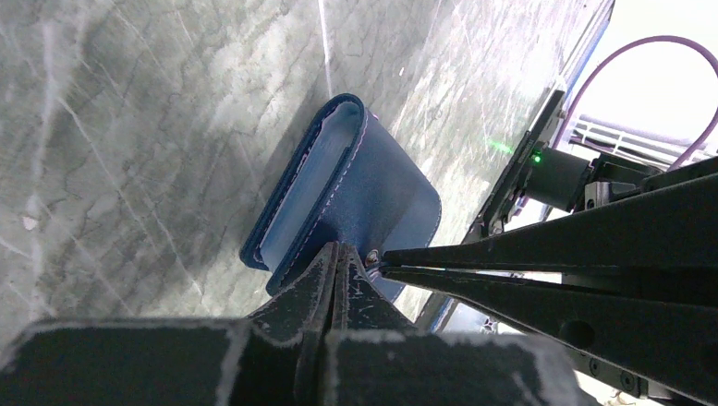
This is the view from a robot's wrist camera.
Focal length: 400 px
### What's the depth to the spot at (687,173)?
~113 millimeters

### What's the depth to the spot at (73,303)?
~101 millimeters

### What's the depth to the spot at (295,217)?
~145 millimeters

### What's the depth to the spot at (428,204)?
~195 millimeters

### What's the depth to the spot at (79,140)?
~87 millimeters

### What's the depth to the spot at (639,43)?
~564 millimeters

